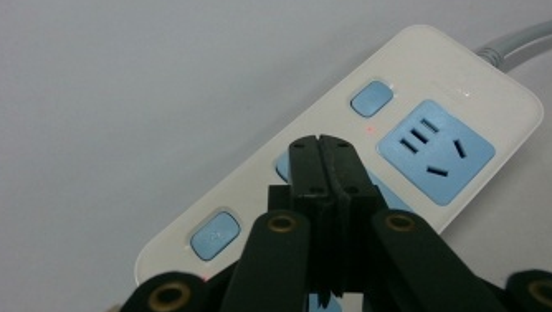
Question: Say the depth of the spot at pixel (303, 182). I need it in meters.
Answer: I'd estimate 0.085 m.

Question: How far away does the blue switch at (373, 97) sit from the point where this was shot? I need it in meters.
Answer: It's about 0.151 m away.

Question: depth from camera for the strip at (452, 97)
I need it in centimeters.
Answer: About 14.8 cm.

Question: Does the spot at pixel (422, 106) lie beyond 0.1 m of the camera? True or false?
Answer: True

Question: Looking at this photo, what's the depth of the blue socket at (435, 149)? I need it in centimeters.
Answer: Somewhere near 14.0 cm.

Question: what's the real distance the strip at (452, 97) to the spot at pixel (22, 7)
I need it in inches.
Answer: Around 10.5 in, point to point.

